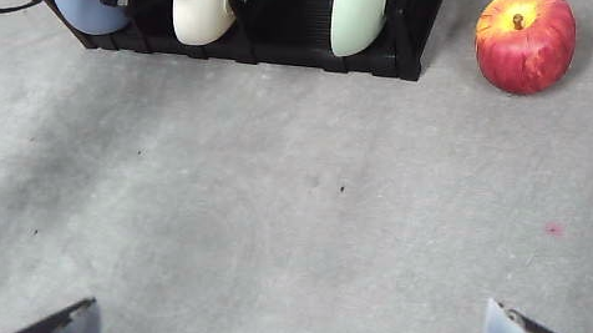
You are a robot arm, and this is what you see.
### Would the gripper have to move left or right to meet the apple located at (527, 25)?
right

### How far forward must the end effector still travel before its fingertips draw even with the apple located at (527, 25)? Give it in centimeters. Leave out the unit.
30.1

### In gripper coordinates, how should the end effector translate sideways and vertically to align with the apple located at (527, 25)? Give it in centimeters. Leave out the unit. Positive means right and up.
[15.7, 4.7]

